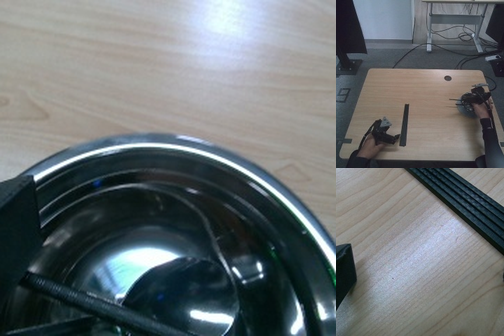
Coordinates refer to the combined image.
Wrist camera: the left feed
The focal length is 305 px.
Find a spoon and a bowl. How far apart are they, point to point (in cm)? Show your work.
Spoon: at (187, 294), depth ≈ 12.1 cm
Bowl: at (145, 149), depth ≈ 11.6 cm
Offset in the image plane ≈ 6.0 cm
Depth offset = 12.1 - 11.6 = 0.5 cm
Distance = sqrt(offset in the image plane^2 + depth offset^2) = sqrt(6.0^2 + 0.5^2) = 6.0 cm
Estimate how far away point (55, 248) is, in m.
0.109
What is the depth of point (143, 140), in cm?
11.7
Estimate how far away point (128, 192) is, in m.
0.128
